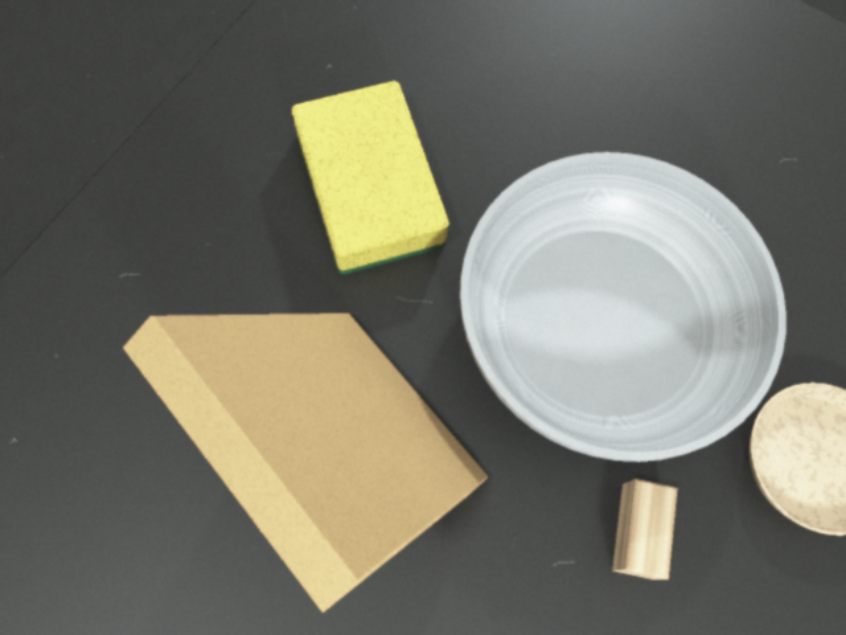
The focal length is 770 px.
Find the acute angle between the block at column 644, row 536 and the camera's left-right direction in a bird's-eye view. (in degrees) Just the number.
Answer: 78
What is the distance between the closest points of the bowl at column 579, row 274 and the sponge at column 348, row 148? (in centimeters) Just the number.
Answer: 2.0
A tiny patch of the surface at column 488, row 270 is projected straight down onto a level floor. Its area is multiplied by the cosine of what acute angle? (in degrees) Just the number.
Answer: 48
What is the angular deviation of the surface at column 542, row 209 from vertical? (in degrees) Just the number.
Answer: 42
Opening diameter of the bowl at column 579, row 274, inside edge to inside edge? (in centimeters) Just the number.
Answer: 17.6
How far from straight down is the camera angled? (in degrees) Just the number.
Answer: 19
